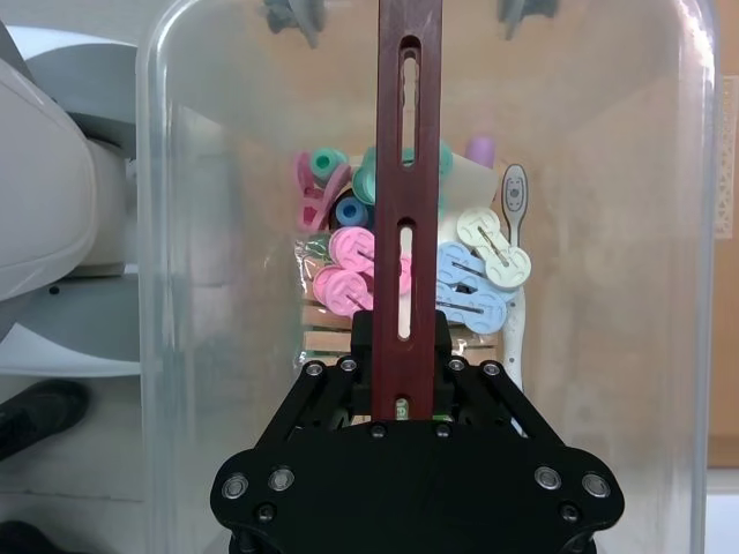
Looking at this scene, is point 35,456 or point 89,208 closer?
point 89,208

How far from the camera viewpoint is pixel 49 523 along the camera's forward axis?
37.97 inches

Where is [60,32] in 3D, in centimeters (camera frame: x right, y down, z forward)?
(-23.7, -18.9, 34.7)

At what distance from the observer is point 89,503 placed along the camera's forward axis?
0.964m

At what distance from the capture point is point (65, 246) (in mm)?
264

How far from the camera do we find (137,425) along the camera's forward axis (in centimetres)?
96.4

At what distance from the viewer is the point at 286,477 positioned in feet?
0.368

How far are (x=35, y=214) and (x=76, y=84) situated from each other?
0.151 meters

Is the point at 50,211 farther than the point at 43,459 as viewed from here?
No

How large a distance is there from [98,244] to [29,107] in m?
0.155

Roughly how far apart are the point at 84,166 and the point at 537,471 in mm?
296

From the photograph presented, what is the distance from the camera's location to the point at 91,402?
96.7 centimetres

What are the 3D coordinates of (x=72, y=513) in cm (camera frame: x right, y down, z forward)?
(-63.3, 50.6, 96.4)

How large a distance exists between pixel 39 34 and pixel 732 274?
0.625 meters

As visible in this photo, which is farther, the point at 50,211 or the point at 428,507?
the point at 50,211

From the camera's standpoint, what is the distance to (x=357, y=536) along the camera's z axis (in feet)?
0.324

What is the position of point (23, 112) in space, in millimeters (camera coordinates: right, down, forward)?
(-179, -86, 234)

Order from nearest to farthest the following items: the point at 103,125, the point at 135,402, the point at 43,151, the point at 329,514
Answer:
the point at 329,514 < the point at 43,151 < the point at 103,125 < the point at 135,402

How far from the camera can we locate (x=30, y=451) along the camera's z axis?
96.8cm

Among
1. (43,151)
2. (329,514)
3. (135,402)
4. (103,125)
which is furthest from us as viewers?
(135,402)

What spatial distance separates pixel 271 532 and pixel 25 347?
0.337 m

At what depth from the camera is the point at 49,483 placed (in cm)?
96.6

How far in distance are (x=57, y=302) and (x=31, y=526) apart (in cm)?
93.0
